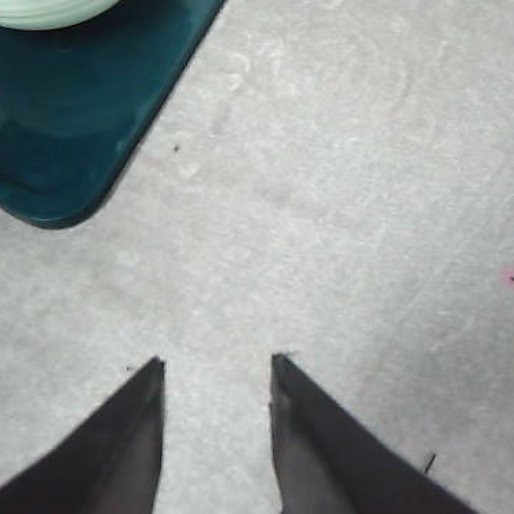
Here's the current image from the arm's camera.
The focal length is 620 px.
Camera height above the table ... 10.1 inches
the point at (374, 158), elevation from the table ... 0.0 inches
